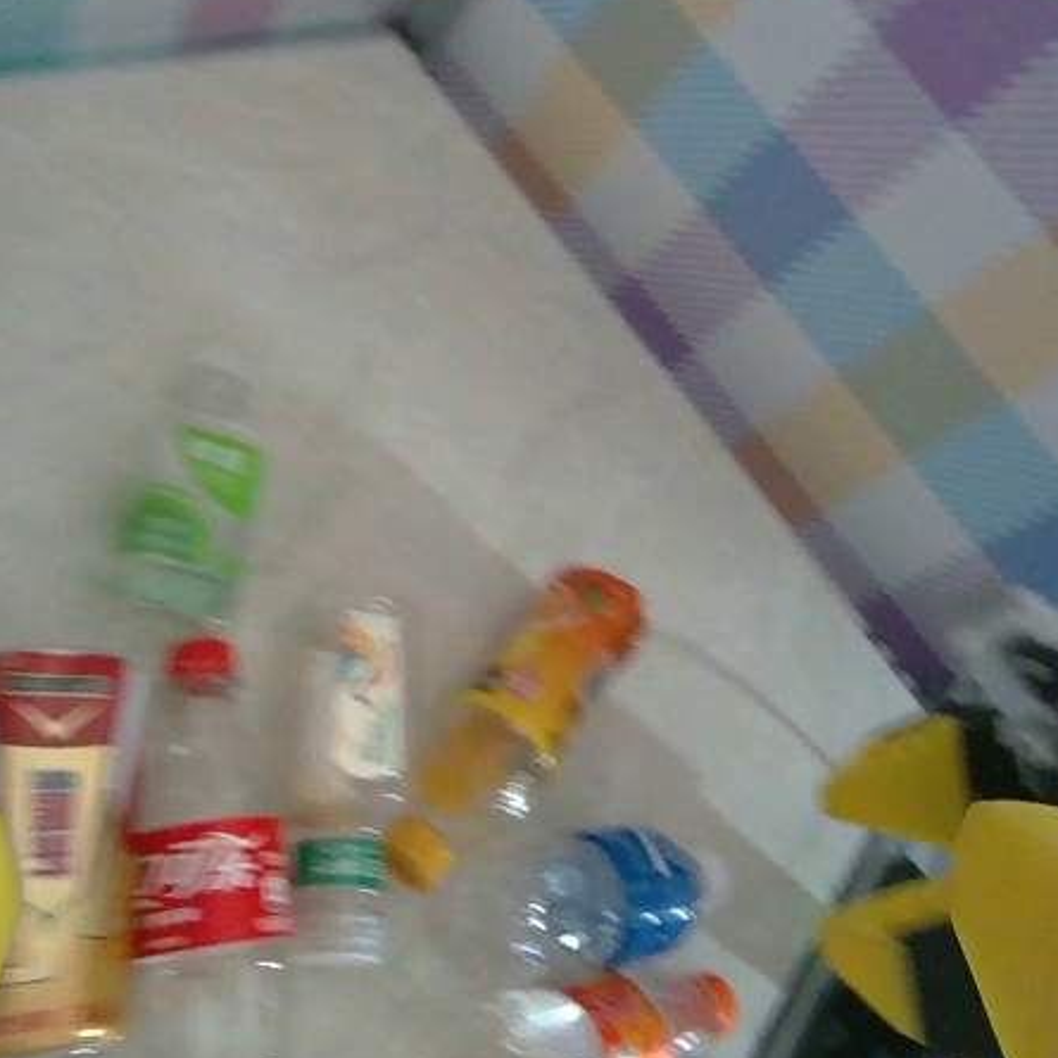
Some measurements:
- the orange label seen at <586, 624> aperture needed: 0.046 meters
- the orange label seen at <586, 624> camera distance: 0.504 meters
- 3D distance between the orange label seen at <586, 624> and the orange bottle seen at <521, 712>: 0.071 meters
